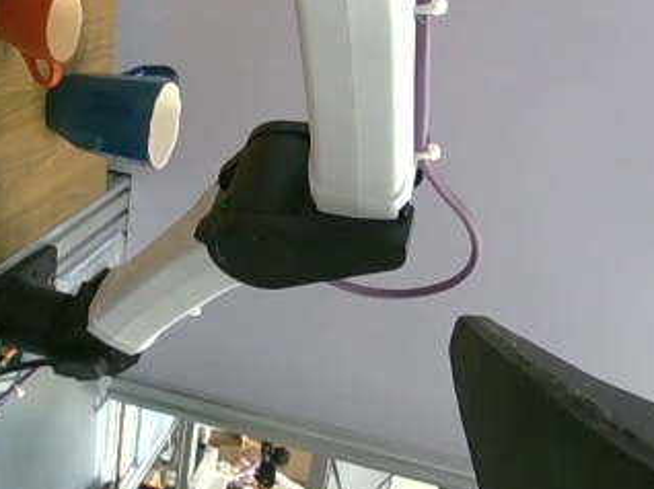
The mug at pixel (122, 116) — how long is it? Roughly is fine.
13cm
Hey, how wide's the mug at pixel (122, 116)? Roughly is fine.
8cm
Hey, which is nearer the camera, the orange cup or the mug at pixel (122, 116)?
the orange cup
